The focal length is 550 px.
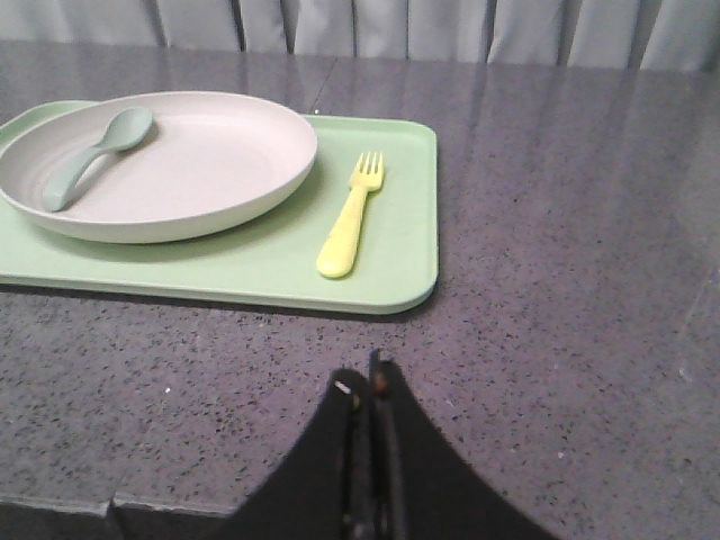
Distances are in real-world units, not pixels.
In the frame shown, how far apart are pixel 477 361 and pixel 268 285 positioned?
0.127 m

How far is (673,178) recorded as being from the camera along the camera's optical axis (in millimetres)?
449

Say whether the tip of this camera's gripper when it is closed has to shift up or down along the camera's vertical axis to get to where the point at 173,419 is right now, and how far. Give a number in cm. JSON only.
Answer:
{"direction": "down", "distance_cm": 4.0}

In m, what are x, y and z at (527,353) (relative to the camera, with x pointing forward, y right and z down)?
(0.283, 0.087, 0.049)

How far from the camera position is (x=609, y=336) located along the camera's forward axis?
0.295m

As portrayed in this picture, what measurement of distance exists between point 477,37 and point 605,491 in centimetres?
60.9

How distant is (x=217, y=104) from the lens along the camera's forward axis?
50.0cm

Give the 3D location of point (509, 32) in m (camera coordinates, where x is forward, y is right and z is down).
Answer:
(0.692, 0.189, -0.279)

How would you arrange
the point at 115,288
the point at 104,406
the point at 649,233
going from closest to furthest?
1. the point at 104,406
2. the point at 115,288
3. the point at 649,233

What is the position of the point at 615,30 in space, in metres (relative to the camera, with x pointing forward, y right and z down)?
(0.675, 0.313, -0.273)

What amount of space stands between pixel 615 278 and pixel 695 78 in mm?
467

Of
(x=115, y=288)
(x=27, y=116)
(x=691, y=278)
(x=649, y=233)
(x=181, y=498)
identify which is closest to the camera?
(x=181, y=498)

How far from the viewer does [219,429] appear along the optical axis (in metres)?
0.244

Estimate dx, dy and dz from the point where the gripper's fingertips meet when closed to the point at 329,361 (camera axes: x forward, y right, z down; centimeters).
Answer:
(16.1, -1.7, 2.1)

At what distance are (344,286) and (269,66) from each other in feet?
1.478

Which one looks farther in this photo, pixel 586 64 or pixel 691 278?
pixel 586 64

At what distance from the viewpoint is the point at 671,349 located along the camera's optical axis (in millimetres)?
287

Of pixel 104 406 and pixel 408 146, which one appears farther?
pixel 408 146

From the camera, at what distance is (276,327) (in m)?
0.298

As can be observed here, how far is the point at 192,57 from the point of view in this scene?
0.708 meters

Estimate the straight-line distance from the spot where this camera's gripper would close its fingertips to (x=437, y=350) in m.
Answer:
0.173

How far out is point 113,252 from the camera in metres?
0.350

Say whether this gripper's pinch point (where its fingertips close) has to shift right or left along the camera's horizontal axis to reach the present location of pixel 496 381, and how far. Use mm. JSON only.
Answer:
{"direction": "right", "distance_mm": 65}

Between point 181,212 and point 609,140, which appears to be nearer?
point 181,212

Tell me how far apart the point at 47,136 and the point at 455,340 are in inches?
14.15

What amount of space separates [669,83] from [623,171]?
0.270 m

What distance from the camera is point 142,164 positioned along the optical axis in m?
0.449
